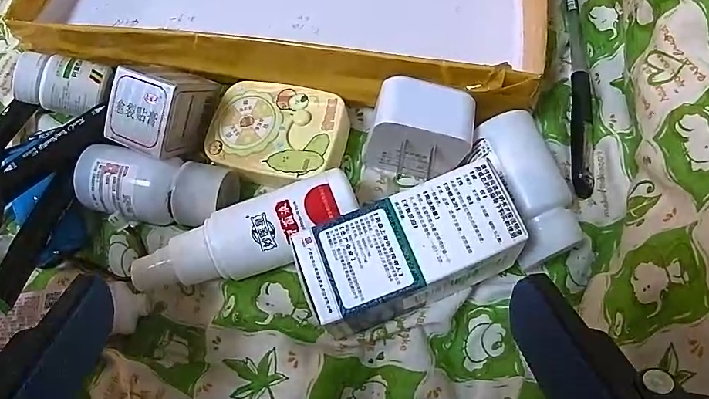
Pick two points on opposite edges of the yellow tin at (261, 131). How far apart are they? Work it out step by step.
True size ≈ 6.5 cm
Edges: (211, 121), (346, 148)
Apparent size = √((346 - 211)² + (148 - 121)²) = 138 px
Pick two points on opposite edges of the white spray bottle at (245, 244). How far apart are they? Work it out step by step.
True size ≈ 2.9 cm
Edges: (231, 205), (256, 275)
Apparent size = √((256 - 231)² + (275 - 205)²) = 74 px
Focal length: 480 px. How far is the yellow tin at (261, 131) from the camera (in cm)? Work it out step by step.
Depth = focal length · true size / apparent size = 480 · 6.5 / 138 = 22.6 cm
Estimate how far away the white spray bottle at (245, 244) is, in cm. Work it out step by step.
Depth = focal length · true size / apparent size = 480 · 2.9 / 74 = 18.8 cm
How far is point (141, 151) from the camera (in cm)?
20.6
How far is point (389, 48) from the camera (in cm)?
24.4
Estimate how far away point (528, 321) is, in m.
0.092
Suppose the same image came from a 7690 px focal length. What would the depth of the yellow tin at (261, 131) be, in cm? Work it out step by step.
Depth = focal length · true size / apparent size = 7690 · 6.5 / 138 = 362.2 cm
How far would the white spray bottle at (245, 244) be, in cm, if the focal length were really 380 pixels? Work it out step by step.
Depth = focal length · true size / apparent size = 380 · 2.9 / 74 = 14.9 cm
